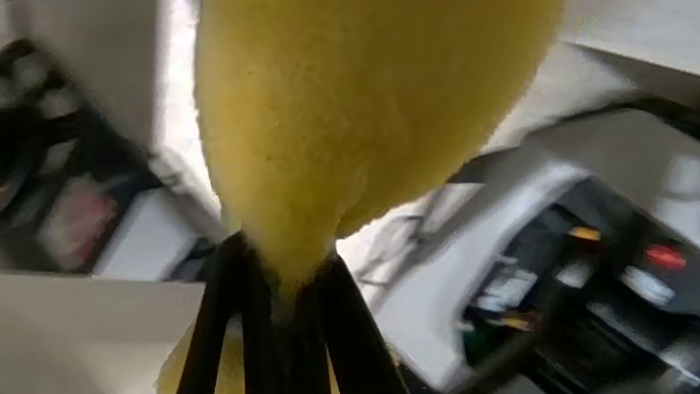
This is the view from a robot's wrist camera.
Is it more than 100 centimeters from the camera to the point at column 24, row 95?
Answer:
No.
Taking depth into account, what's the distance between the point at column 594, row 156 and the point at column 557, row 172?
Answer:
Approximately 4.9 centimeters.
What is the distance between the camera and the point at column 405, row 61?
Answer:
Approximately 11.1 centimeters.
Would the point at column 229, row 265 be more than 7 centimeters from the camera in this shot?
Answer:
Yes.
